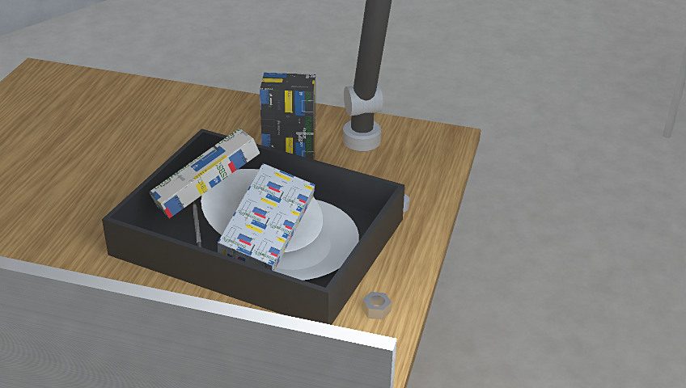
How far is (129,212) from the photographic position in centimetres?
155.4

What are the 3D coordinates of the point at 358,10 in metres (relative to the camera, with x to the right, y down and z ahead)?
(0.064, -0.750, 3.838)

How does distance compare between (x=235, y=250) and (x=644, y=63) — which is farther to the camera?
(x=644, y=63)

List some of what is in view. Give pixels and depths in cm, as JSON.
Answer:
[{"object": "nut", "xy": [377, 301], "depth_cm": 145.3}]

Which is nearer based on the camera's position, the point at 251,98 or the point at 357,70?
the point at 357,70

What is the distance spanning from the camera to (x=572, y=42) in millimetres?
3636

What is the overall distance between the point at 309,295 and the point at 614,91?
2.252 meters

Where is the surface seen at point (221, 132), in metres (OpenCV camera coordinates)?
(-0.239, -0.122, 1.850)

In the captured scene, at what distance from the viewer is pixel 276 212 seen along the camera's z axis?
1482 mm

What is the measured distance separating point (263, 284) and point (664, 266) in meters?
1.525

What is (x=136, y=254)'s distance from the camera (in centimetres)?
151.0

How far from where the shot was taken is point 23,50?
351.2 centimetres

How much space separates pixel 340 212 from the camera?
5.272 ft

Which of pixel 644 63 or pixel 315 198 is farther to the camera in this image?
pixel 644 63

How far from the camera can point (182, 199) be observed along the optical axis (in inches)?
60.52

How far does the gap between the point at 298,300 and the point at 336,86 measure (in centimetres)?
200.1

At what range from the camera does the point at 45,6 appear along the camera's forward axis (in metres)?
3.686

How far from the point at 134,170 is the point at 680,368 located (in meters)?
1.388
